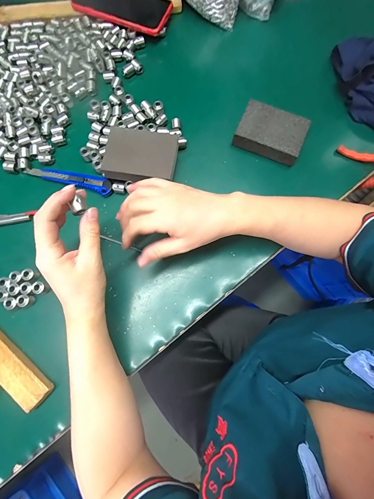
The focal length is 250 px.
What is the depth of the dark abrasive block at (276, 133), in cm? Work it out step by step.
Edges: (240, 120), (303, 144)
Actual size parallel to the image plane ≈ 10.6 cm
Size in pixels = √((303 - 240)² + (144 - 120)²) = 67 px
Distance = focal length · actual size / size in pixels = 250 · 10.6 / 67 = 39.6 cm
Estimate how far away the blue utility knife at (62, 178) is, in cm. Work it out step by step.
Edges: (26, 169), (112, 193)
Actual size parallel to the image plane ≈ 13.4 cm
Size in pixels = √((112 - 26)² + (193 - 169)²) = 89 px
Distance = focal length · actual size / size in pixels = 250 · 13.4 / 89 = 37.6 cm
